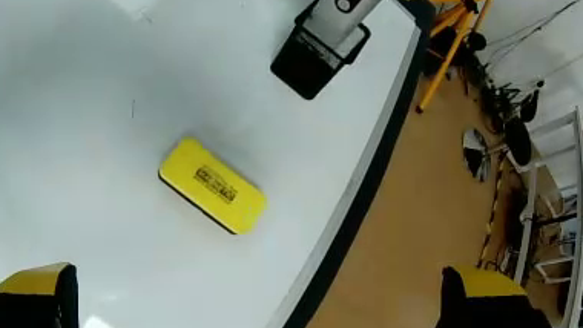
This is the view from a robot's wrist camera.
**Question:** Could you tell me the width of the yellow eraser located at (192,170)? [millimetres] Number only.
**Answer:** 50

